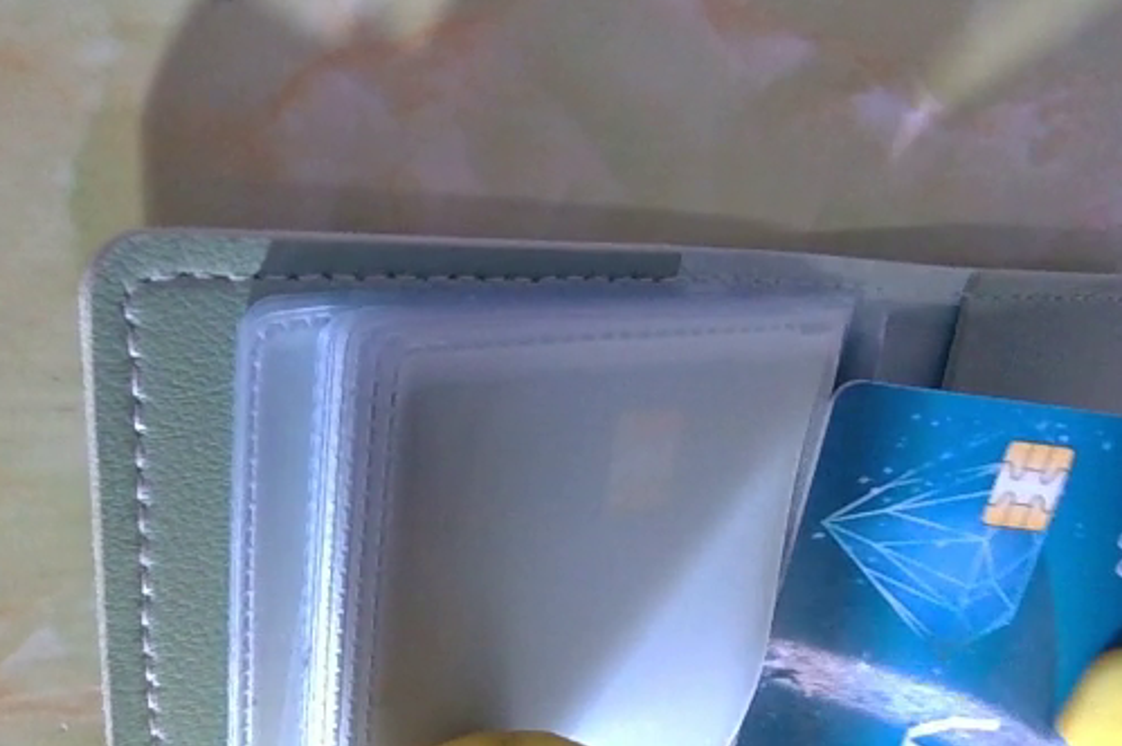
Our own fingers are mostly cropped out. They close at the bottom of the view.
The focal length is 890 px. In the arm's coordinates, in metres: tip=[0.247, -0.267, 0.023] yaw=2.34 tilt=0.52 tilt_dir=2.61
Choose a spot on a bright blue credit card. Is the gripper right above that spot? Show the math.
Bright blue credit card: at (970, 677)
Where the gripper would land: (507, 724)
Offset right in the image ≈ 0.063 m
Offset up in the image ≈ -0.007 m (measured parallel to the ground, though from here the point appears above the landing spot)
Image right, in the arm's axes = (cos(yaw), sin(yaw)) = (cos(2.34), sin(2.34)) = (-0.696, 0.718)
Image up, in the arm's axes = (-sin(yaw), cos(yaw)) = (-0.718, -0.696)
Move = offset right × image right + offset up × image up = 0.063 × (-0.696, 0.718) + (-0.007) × (-0.718, -0.696) = (-0.039, 0.050) m
Target = tip + move = (0.247, -0.267) + (-0.039, 0.050) = (0.208, -0.217) m
Distance to move = √((-0.039)² + 0.050²) = 0.063 m
Lined up (within 0.02 m)? 0.063 ≥ 0.02, so no
